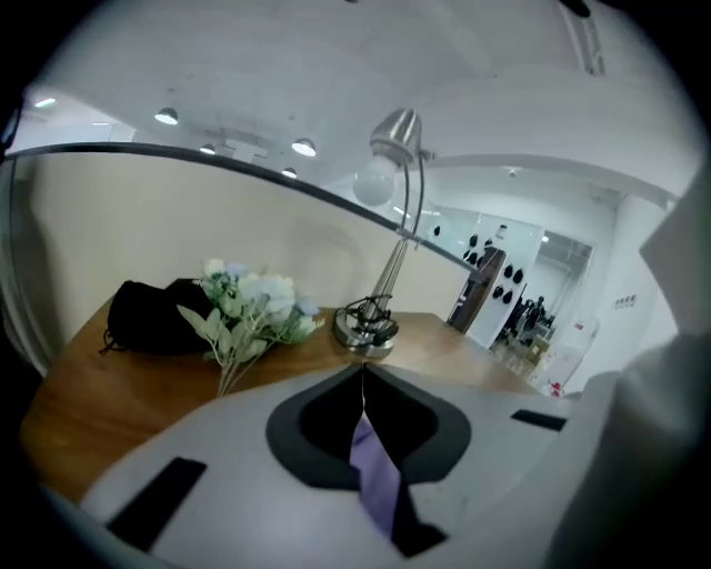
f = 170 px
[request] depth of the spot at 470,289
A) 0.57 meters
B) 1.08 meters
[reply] B
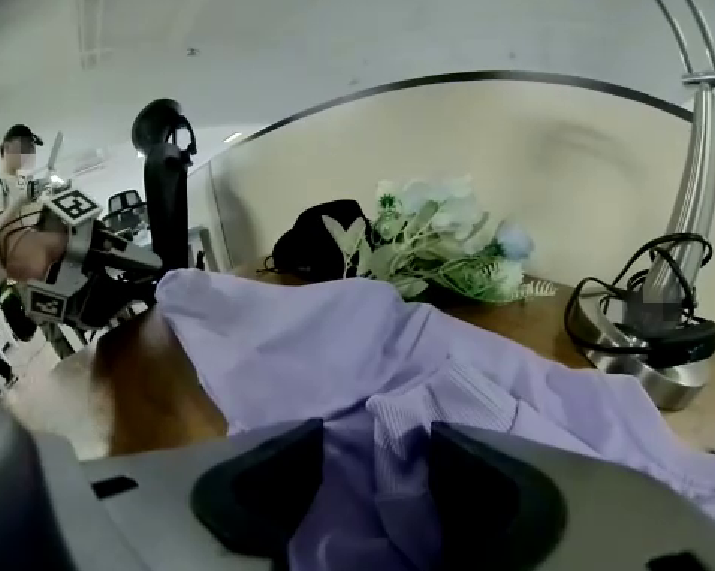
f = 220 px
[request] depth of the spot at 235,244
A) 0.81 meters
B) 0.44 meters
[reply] A
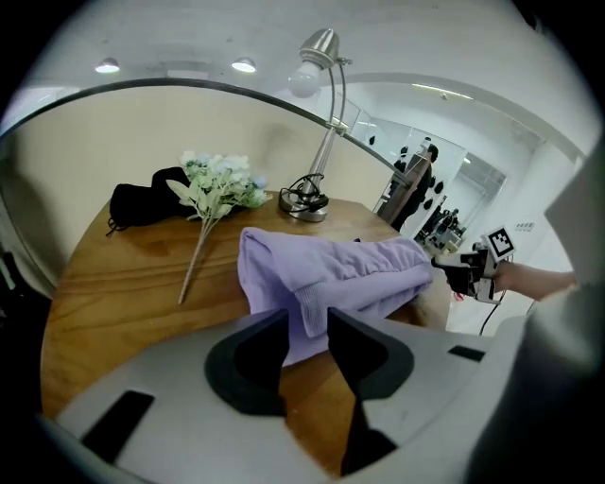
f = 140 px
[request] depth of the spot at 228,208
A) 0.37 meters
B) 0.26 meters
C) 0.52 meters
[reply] B
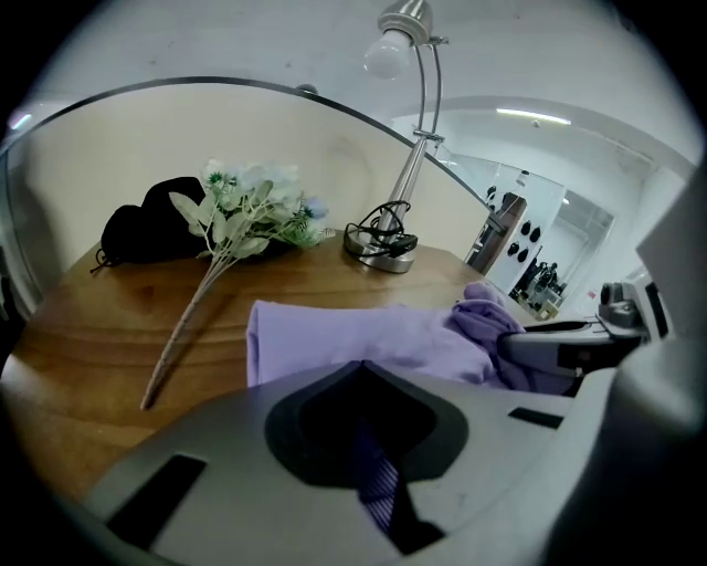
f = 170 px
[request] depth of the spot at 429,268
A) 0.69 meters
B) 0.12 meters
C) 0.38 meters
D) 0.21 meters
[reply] C
